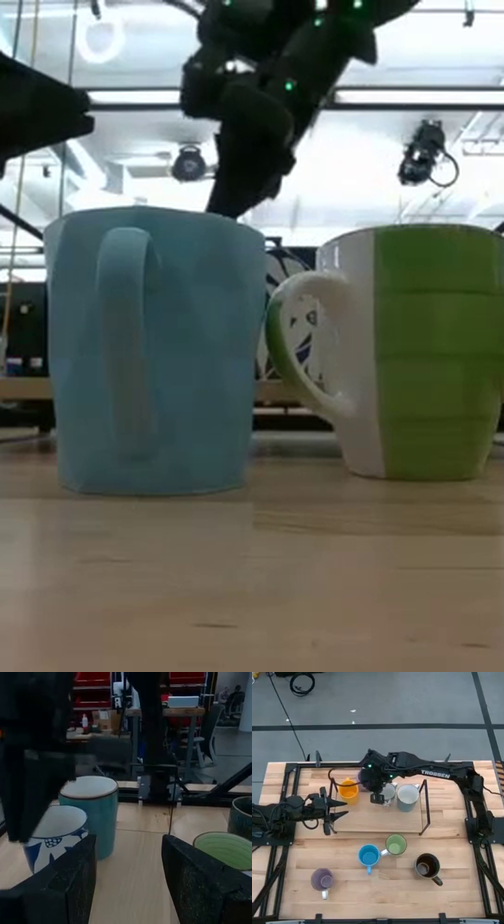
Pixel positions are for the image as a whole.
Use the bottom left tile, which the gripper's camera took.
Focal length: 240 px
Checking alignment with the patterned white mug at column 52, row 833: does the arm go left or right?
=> left
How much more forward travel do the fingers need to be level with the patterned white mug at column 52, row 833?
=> approximately 15.1 centimetres
